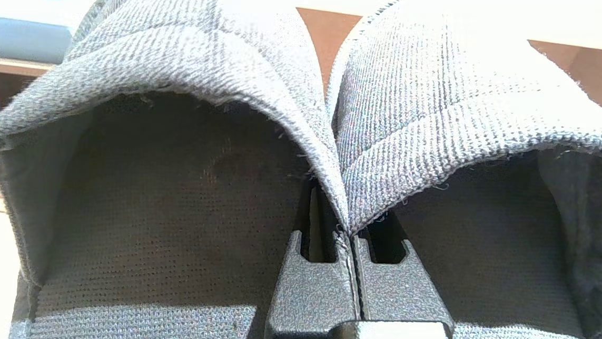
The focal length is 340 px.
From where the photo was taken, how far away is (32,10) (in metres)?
0.646

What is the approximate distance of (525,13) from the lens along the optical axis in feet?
1.867

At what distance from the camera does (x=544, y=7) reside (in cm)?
56.0

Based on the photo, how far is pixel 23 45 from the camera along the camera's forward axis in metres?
0.667
